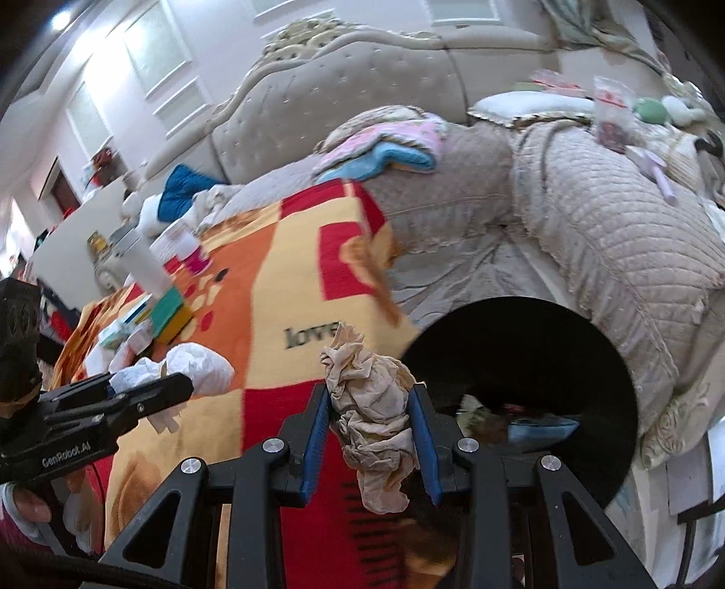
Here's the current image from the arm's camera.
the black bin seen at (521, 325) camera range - 8.9 inches.
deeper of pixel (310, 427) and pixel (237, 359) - Pixel (237, 359).
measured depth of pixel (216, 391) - 6.5 inches.
